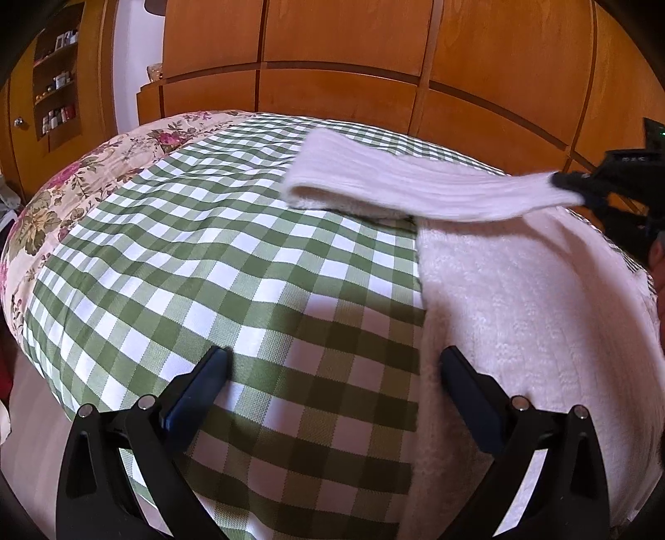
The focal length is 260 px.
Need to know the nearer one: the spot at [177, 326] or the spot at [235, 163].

the spot at [177, 326]

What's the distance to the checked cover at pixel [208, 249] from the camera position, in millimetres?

144 mm

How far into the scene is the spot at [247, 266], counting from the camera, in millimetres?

136 mm

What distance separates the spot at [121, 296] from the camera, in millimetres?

111 mm

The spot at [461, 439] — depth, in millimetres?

81 mm

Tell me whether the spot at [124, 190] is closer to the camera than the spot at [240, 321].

no

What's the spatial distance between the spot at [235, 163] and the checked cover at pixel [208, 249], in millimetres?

178 mm

